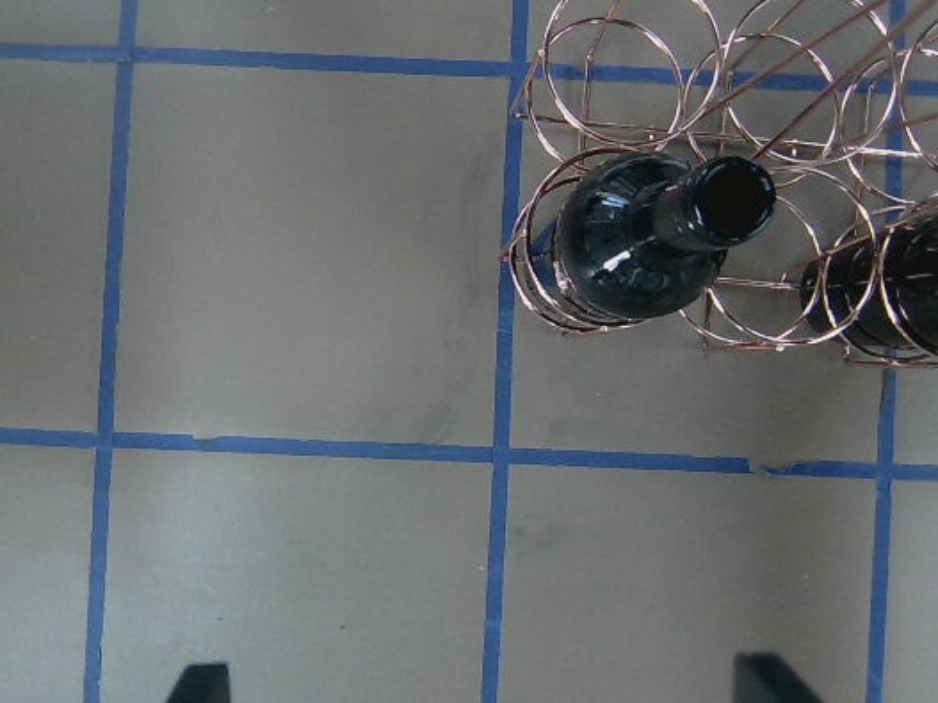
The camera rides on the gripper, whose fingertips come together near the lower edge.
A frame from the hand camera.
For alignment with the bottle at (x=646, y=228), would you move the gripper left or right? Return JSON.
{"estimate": "right"}
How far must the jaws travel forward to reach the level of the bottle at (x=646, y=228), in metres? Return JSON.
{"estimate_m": 0.157}
